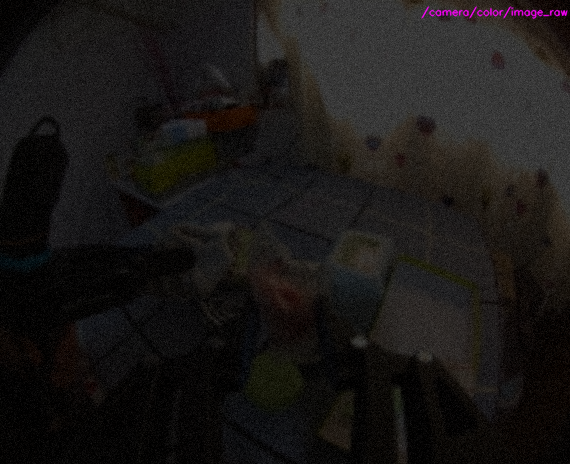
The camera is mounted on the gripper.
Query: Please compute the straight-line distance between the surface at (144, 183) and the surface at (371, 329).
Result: 0.739 m
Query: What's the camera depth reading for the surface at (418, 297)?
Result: 0.281 m
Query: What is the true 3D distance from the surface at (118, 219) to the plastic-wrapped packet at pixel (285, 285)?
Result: 1.295 m
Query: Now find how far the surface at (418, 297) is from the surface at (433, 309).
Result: 0.032 m
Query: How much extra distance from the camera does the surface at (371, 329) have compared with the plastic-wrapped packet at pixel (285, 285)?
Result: 0.106 m
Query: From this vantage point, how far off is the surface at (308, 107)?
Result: 0.572 m
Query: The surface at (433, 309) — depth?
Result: 0.261 m
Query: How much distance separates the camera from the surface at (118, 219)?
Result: 0.983 m
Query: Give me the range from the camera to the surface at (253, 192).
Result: 0.549 m
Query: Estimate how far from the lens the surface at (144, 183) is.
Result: 0.601 m
